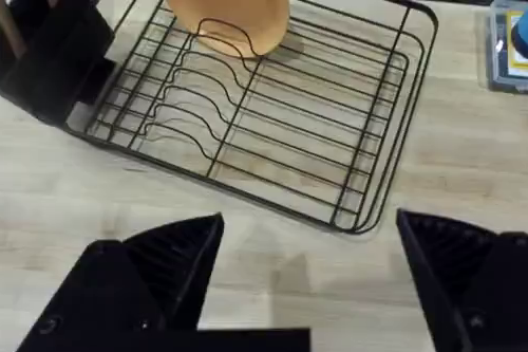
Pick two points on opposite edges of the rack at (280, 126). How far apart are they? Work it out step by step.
True span ~ 40.2 cm
Opposite edges: (140, 35), (407, 127)
Apparent span = sqrt((407 - 140)**2 + (127 - 35)**2) = 282 px
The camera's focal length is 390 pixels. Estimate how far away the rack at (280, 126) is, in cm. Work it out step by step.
Distance = focal length * true span / apparent span = 390 * 40.2 / 282 = 55.6 cm
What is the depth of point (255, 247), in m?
0.476
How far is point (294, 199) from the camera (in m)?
0.495
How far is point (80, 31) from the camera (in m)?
0.457
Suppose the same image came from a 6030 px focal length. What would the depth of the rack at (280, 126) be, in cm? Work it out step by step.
Distance = focal length * true span / apparent span = 6030 * 40.2 / 282 = 859.6 cm
